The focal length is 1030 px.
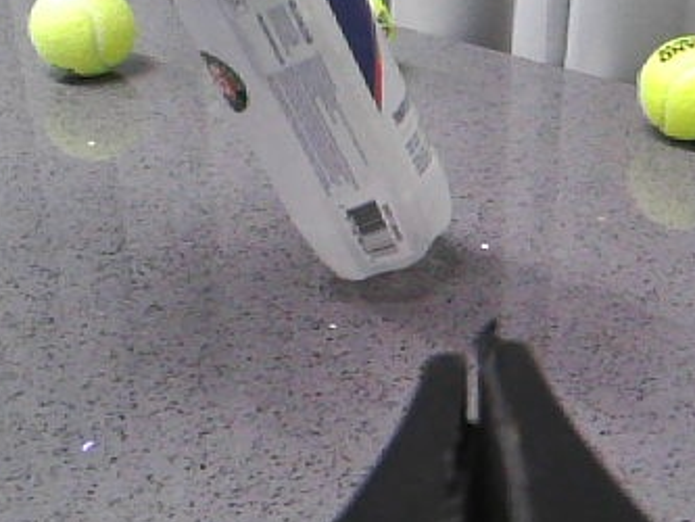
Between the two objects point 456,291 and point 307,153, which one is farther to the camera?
point 456,291

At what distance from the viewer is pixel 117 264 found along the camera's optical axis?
526 mm

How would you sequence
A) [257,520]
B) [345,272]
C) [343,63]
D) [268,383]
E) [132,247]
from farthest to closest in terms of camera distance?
[132,247] > [345,272] > [268,383] > [343,63] > [257,520]

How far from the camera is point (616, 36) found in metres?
0.727

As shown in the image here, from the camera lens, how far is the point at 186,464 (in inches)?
15.85

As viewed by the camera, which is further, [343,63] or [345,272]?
[345,272]

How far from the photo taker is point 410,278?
1.666 feet

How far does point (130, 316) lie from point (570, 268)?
8.34 inches

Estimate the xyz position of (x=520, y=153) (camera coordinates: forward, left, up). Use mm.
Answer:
(628, -107, 66)

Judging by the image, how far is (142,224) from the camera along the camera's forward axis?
0.558 meters

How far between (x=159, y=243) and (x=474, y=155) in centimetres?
20.0

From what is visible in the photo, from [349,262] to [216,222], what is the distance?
0.360ft

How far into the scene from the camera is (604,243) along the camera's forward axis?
0.532 metres

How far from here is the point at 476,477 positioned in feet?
0.300

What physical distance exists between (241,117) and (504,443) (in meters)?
0.358

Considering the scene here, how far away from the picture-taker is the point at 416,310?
483 millimetres

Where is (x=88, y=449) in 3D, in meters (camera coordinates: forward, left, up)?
(0.412, 0.096, -0.069)

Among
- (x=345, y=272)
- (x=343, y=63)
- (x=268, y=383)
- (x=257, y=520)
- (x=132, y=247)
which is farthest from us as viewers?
(x=132, y=247)

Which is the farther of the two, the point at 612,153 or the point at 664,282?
the point at 612,153

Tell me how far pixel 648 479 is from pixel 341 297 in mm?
171

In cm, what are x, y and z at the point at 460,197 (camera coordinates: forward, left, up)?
(58.1, -6.4, 3.6)

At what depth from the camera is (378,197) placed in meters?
0.448

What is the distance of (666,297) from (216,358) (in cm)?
21.3
